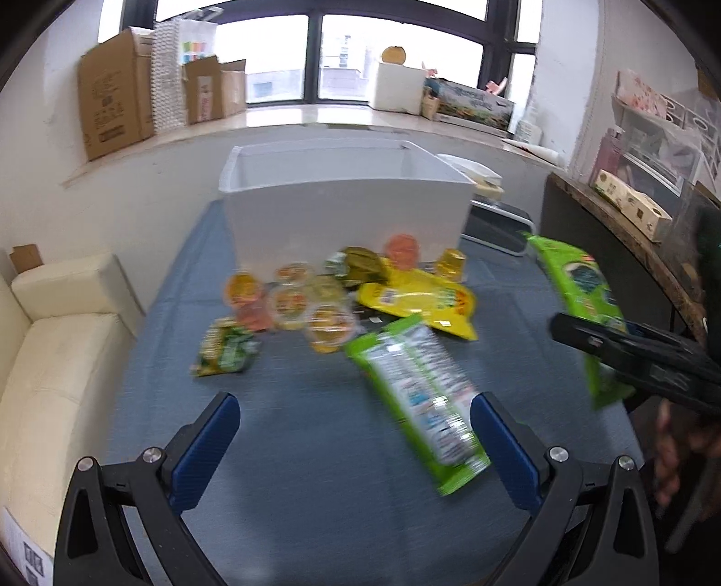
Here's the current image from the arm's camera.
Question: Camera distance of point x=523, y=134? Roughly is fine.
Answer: 70 centimeters.

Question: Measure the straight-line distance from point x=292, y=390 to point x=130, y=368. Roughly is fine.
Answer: 18 centimeters.

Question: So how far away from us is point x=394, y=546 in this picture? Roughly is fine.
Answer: 13 centimeters.

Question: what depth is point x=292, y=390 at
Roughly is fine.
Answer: 22 centimeters.

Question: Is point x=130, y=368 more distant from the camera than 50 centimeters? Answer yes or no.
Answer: No.

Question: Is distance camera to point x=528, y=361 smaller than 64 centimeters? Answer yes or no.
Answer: Yes.

